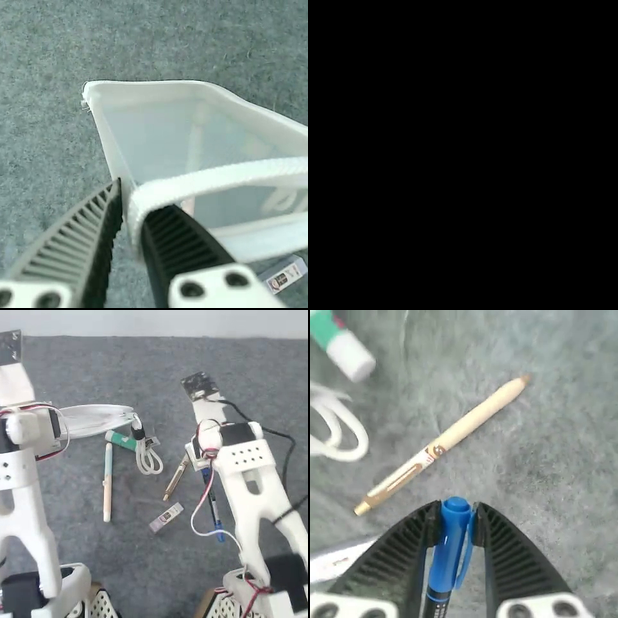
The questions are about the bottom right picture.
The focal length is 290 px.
In terms of distance to the camera, between the blue capped pen located at <448, 556> and point <458, 454> the larger belongs to point <458, 454>.
Of point <393, 550> and point <524, 402>, the one farther from the camera is point <524, 402>.
The camera is separated from point <360, 490> by 21 centimetres.
The estimated depth of point <526, 373> from the camera is 20 centimetres.
The camera sees point <562, 339> at a depth of 20 centimetres.
The camera sees point <357, 605> at a depth of 7 centimetres.
